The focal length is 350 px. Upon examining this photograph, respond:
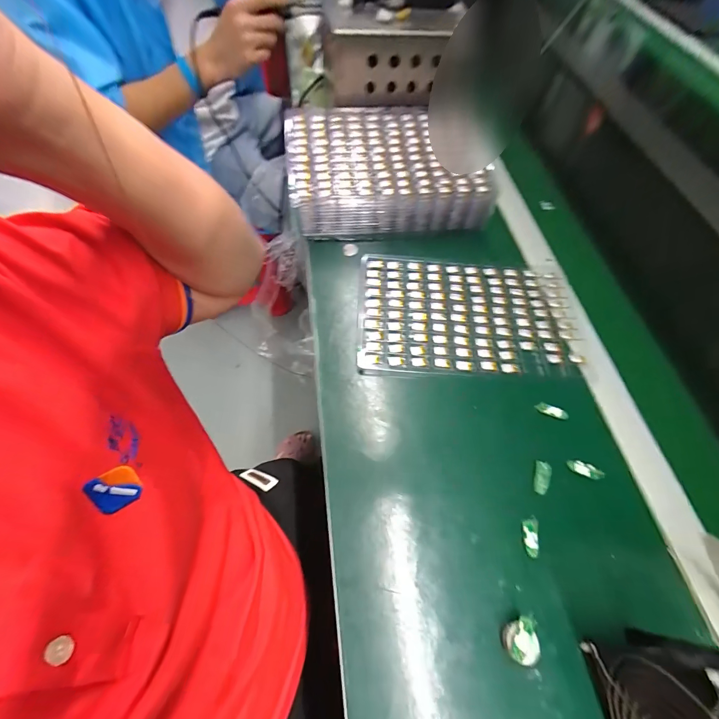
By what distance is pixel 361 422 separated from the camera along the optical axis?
1.177ft

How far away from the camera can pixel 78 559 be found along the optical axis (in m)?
0.19

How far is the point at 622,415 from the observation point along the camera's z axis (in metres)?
0.38

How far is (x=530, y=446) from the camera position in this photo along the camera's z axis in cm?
35.5

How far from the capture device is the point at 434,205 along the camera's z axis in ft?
1.50

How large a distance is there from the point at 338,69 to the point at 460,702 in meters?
0.77

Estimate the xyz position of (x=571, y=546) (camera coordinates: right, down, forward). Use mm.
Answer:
(187, 165, 308)

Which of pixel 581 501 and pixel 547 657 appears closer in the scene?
pixel 547 657

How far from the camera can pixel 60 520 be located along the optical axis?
0.614 ft

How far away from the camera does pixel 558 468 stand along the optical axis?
1.128 feet

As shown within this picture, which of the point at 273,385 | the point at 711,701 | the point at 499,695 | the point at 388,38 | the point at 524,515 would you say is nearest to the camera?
the point at 711,701

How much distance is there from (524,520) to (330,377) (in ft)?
0.75

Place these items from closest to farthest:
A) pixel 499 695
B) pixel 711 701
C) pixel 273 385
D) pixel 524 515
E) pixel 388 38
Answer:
pixel 711 701 < pixel 499 695 < pixel 524 515 < pixel 388 38 < pixel 273 385

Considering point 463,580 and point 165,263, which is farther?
point 463,580

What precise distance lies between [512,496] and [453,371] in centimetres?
13.5

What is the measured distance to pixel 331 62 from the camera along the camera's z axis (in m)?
0.54

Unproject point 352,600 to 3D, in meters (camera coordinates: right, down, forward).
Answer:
(-0.005, 0.194, 0.281)

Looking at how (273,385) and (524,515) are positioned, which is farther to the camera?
(273,385)

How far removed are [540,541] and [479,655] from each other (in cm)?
10.3

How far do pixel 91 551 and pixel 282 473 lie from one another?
1.232ft

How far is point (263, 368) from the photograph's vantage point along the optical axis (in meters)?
1.04

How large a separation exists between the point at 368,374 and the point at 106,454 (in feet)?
0.78

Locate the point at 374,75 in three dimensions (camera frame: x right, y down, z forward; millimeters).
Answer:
(21, -394, 484)
